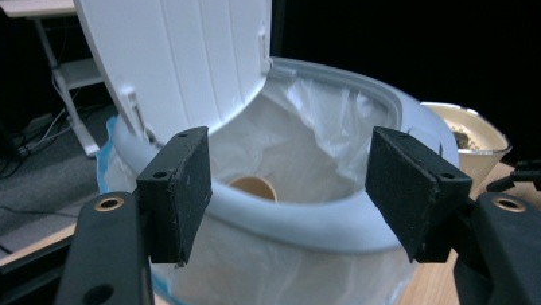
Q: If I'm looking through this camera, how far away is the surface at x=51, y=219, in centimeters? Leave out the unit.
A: 126
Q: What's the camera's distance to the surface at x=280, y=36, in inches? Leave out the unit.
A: 62
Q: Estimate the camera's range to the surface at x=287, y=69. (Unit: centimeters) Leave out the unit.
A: 27
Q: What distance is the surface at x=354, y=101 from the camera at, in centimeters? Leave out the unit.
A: 25
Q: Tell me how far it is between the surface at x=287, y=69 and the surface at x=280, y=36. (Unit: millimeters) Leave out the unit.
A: 1424
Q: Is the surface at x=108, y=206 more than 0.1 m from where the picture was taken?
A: no
